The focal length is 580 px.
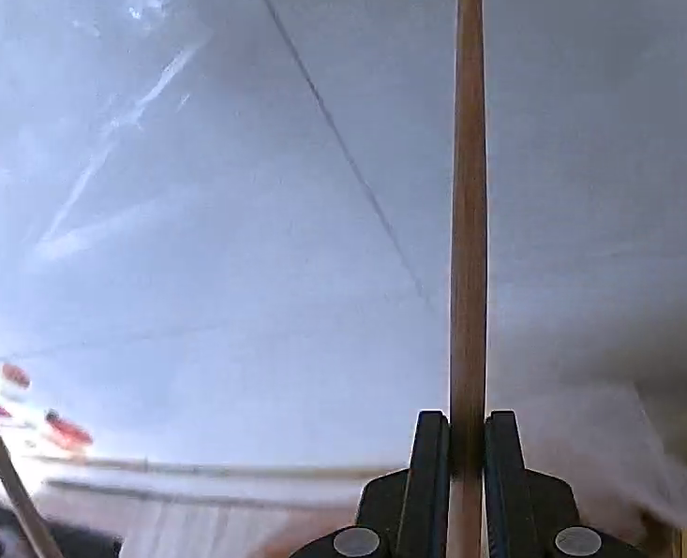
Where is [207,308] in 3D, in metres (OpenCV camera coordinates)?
(-0.081, 0.017, 0.335)

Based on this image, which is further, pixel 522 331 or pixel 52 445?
pixel 52 445

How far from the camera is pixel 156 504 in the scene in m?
0.531

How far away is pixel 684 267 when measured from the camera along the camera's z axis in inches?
8.97

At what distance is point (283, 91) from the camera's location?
0.732 feet

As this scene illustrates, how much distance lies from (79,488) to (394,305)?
54.3cm

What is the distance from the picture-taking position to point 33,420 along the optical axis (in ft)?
1.871

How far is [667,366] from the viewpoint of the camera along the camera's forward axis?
27.3cm

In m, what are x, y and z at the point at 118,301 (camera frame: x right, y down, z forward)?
(-0.147, 0.015, 0.356)

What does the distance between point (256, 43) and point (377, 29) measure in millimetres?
49

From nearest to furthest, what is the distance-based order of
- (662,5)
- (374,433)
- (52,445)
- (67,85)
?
(662,5) < (67,85) < (374,433) < (52,445)

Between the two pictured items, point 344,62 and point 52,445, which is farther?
point 52,445

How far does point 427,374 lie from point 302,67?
0.188 metres

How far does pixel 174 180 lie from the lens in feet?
0.889

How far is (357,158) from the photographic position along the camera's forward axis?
0.238m

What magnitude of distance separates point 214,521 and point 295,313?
27.4 centimetres

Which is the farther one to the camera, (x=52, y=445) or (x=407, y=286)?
(x=52, y=445)

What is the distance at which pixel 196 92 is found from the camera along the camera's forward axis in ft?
0.765

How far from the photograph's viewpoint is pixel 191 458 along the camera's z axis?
0.500 m

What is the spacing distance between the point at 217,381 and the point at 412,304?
6.62 inches

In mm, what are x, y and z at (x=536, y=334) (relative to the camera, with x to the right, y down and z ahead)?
(98, 29, 281)

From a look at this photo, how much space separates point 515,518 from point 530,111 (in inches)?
6.39

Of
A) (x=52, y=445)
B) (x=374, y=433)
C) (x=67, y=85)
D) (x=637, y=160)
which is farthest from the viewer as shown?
(x=52, y=445)
